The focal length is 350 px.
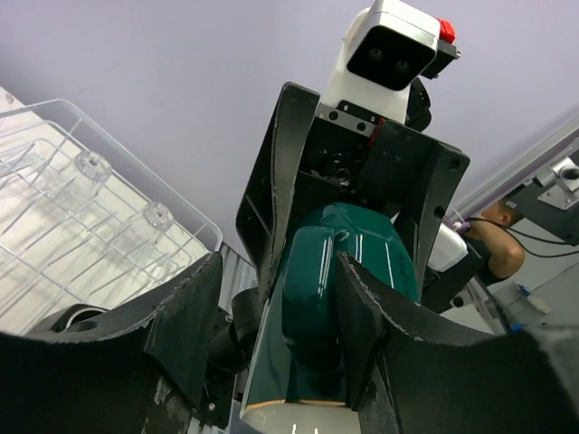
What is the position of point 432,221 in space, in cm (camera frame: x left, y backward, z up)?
(-8.7, -22.2, -0.1)

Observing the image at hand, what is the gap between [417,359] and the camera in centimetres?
6.3

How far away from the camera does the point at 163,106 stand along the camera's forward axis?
66.1 centimetres

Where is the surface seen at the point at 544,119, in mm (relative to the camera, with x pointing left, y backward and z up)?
(-487, -682, 196)

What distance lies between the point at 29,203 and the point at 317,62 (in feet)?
1.662

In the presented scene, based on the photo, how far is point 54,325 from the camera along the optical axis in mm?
271

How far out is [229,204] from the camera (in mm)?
756

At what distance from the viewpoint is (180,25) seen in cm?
60.3

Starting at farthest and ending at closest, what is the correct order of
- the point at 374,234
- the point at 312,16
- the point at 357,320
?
1. the point at 312,16
2. the point at 374,234
3. the point at 357,320

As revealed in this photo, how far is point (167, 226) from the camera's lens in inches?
21.78

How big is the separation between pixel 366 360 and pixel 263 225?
5.25 inches

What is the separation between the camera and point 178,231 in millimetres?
705

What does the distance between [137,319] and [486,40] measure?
2.416 feet

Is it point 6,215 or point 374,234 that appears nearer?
point 374,234

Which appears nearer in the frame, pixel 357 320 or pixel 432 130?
pixel 357 320

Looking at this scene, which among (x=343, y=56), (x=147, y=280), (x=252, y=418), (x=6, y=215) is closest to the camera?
(x=252, y=418)

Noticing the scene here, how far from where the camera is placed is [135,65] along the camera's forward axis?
629 mm

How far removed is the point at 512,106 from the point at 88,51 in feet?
2.589

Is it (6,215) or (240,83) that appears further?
(240,83)

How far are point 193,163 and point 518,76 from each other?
64.1cm

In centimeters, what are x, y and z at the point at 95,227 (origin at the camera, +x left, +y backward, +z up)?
(31.1, -54.5, -1.2)

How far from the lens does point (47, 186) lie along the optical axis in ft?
1.726

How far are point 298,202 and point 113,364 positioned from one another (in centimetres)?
18.8
